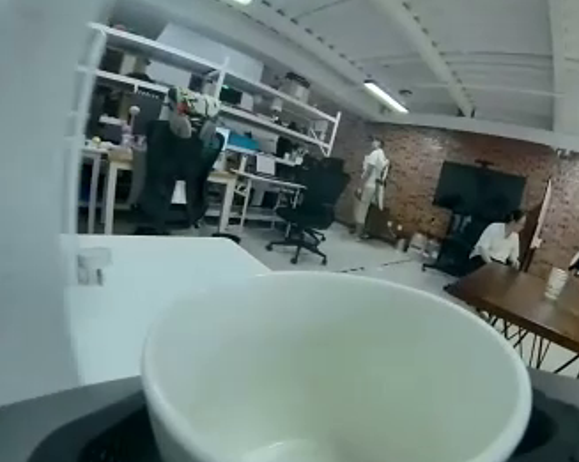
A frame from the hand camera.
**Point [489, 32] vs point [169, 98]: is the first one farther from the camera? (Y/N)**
Y.

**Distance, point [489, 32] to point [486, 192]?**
2.06 meters.

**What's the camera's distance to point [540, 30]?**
1.49 meters.

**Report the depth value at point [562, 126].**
2.53 meters.

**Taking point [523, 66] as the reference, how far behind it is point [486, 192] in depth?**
0.96 meters.

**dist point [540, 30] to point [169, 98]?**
3.24 meters.

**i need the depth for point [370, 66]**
3.79 meters.

